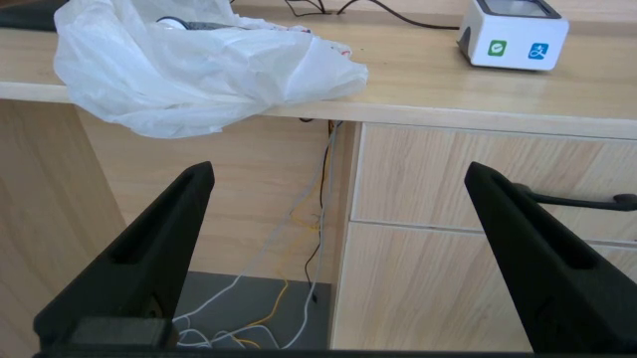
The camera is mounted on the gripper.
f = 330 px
From the viewpoint of this photo, point 545,197 is 34cm away.
Given point 53,95 and point 117,42, the farther one from the lens is point 53,95.
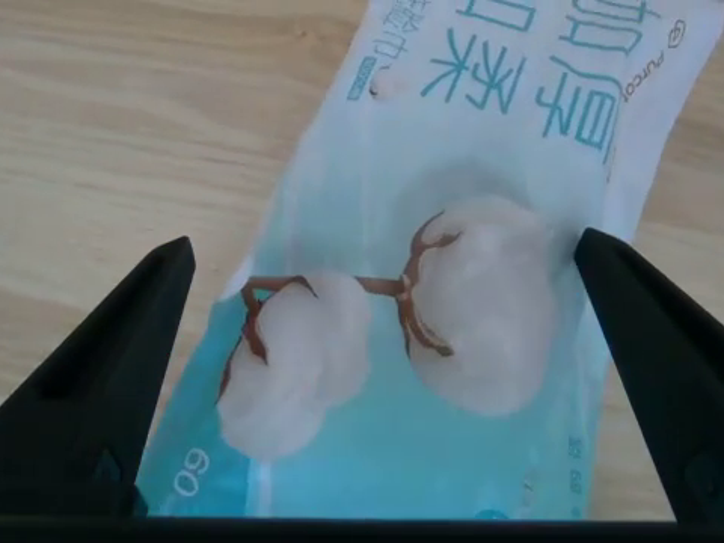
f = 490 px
From the viewpoint of this photo, the pack at 474,302 is 12cm away.
Given point 317,55 and point 634,287, the farther one from the lens is point 317,55.
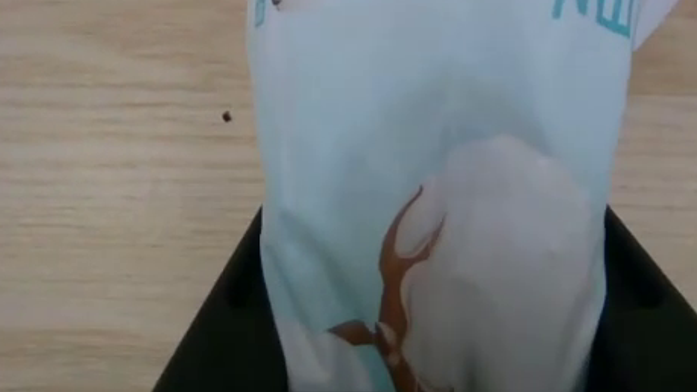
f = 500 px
From the viewpoint of this photo, point 214,208 is 16cm away.
Given point 66,18 and point 673,160, the farther one from the lens is point 66,18.
